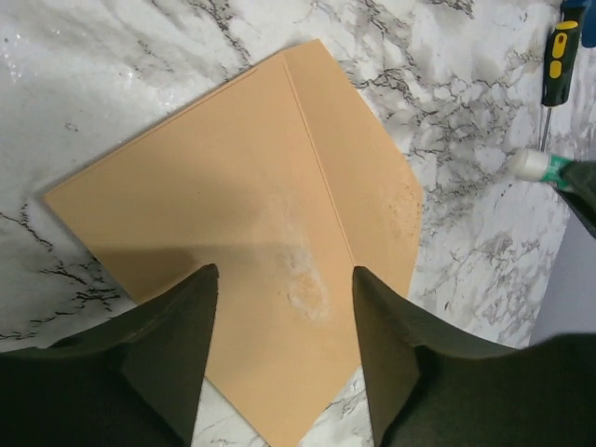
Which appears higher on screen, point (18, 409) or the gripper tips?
The gripper tips.
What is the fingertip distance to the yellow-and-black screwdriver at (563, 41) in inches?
15.8 inches.
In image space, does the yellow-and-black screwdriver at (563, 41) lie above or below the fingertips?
Above.
